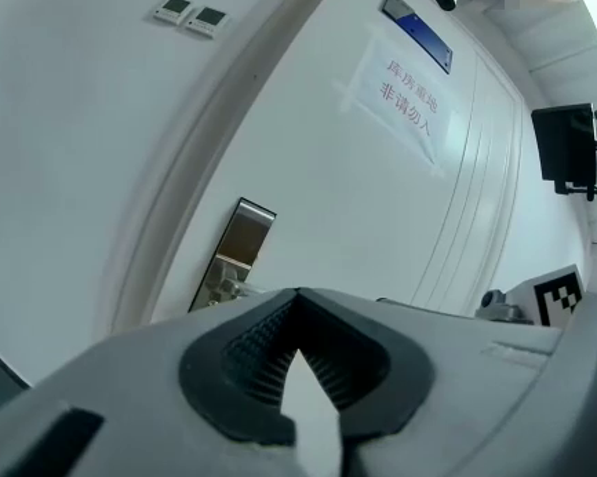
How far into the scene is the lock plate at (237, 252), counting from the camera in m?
Seen from the camera, the lock plate at (237, 252) lies at a depth of 0.357 meters.
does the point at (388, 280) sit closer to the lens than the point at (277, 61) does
no
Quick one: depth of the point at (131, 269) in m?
Along the camera's viewing axis, the point at (131, 269) is 0.382 meters out.
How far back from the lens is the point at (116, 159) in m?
The camera depth at the point at (116, 159) is 0.333 meters.
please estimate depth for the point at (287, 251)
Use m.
The distance from the camera to the point at (287, 251) comes out to 0.392 meters.
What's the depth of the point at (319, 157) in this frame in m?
The picture puts the point at (319, 157) at a depth of 0.367 meters.
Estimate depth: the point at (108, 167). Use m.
The picture puts the point at (108, 167) at a depth of 0.332 meters.
